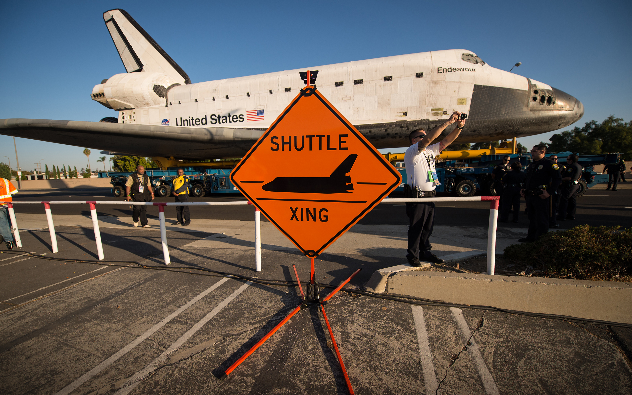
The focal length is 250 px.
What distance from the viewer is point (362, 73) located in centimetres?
1209

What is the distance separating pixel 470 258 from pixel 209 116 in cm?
1519

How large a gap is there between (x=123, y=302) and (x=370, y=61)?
507 inches

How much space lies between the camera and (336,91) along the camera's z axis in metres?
12.6

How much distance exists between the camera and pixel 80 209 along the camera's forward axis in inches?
501

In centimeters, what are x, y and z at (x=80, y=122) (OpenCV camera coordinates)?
(-1202, -380, 1294)

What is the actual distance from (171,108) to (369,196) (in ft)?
56.7

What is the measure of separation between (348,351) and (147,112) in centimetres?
1885

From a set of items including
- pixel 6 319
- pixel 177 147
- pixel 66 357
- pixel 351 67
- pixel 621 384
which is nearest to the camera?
pixel 621 384

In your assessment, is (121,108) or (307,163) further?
(121,108)

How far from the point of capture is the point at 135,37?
1803 centimetres

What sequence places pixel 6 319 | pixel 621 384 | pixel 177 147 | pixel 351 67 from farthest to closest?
pixel 177 147
pixel 351 67
pixel 6 319
pixel 621 384

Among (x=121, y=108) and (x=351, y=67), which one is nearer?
(x=351, y=67)

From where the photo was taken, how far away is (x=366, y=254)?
178 inches

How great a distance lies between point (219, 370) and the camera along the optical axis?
191cm

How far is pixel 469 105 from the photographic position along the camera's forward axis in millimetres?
11242

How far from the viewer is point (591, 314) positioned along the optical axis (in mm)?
2395

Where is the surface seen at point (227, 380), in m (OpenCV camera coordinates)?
(-0.64, 1.31, 1.81)

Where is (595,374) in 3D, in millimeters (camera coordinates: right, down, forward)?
(1973, 1250, 1791)

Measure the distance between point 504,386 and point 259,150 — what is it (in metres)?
2.73

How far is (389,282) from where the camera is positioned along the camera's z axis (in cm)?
293

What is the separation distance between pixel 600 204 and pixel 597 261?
34.5 feet

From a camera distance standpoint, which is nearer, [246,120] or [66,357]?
[66,357]
